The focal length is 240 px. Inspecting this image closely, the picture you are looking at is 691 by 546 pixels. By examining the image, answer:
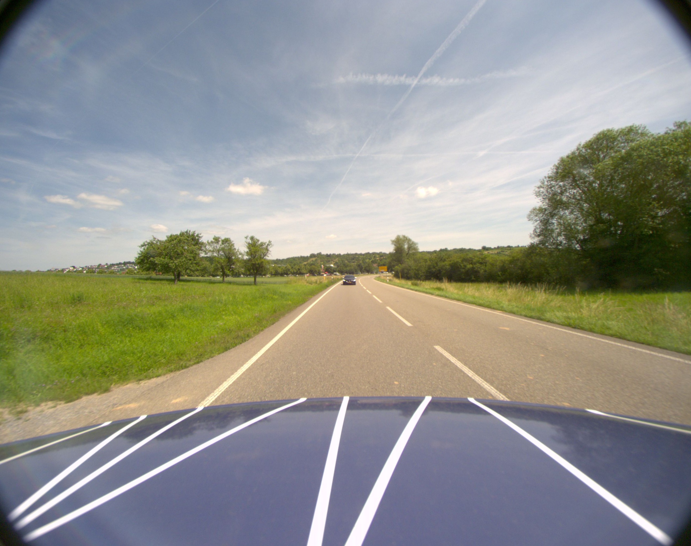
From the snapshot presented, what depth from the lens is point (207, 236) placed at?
37.3m

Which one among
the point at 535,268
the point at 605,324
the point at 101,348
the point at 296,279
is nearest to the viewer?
the point at 101,348

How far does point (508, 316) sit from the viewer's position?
888 centimetres

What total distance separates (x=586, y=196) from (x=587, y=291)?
9792mm

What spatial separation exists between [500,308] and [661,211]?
879 inches

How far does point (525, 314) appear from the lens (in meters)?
8.57

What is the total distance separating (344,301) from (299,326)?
651 centimetres

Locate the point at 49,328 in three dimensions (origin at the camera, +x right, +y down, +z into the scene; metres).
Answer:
(-6.76, 1.19, 5.53)

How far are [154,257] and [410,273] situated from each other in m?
56.8

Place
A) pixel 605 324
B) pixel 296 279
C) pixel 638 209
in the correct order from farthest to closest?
pixel 296 279 > pixel 638 209 > pixel 605 324

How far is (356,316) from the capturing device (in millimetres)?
9606

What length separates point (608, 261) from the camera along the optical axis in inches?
872

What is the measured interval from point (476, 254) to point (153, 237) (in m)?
50.3

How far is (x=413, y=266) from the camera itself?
226 ft

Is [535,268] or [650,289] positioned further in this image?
[535,268]

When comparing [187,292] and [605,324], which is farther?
[187,292]

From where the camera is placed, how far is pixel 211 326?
8.17 m

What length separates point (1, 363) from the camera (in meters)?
4.40

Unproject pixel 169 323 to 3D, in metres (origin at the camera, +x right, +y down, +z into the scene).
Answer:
(-5.44, 1.46, 7.43)

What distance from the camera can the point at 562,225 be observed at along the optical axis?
28.7m

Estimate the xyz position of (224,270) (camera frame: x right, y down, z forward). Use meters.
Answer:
(-16.30, -0.69, 32.22)

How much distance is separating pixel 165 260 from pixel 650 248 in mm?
41984

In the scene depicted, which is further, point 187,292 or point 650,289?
point 650,289
